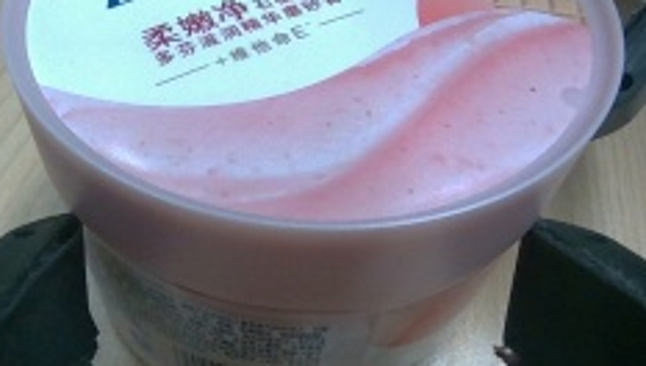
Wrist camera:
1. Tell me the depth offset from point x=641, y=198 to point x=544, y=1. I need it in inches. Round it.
Roughly -3 inches
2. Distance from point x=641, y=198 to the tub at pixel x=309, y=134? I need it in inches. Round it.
Roughly 5 inches
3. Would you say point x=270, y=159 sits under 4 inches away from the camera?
Yes
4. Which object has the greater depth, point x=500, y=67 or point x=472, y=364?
Point x=472, y=364
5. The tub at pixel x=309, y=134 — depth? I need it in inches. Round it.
Roughly 3 inches
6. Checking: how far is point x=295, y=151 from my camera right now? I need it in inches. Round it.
Roughly 3 inches
